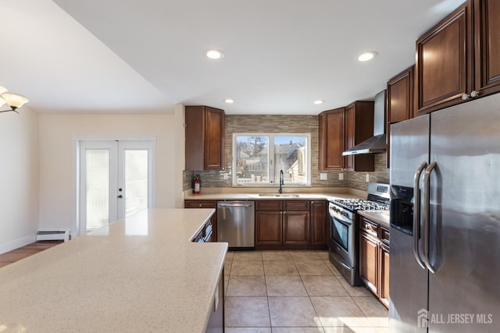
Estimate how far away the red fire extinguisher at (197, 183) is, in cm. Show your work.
Edges: (196, 174), (196, 194)
Real span ≈ 35.0 cm
Span in pixels = 194 - 174 = 20 px
Focal length ≈ 220 px
Distance from the camera = focal length · real span / span in pixels = 220 · 35.0 / 20 = 385.0 cm
